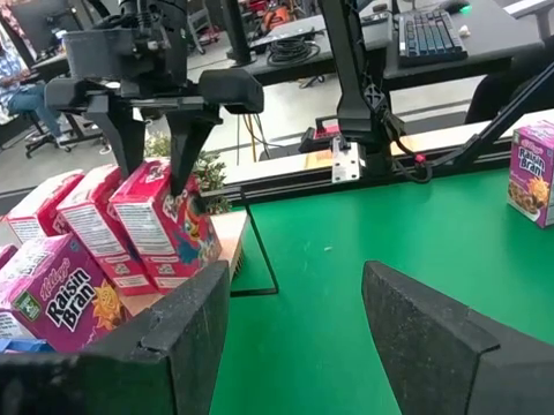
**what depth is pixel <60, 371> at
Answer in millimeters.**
It's about 34 millimeters away.

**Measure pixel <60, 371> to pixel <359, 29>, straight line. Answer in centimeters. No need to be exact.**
I'd say 60 centimeters.

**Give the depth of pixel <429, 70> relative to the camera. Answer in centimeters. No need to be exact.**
93 centimeters.

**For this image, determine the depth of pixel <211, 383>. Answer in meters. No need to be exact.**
Roughly 0.08 meters.

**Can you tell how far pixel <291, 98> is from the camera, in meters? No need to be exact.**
Around 3.55 meters.

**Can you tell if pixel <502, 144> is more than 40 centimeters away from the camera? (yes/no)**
yes

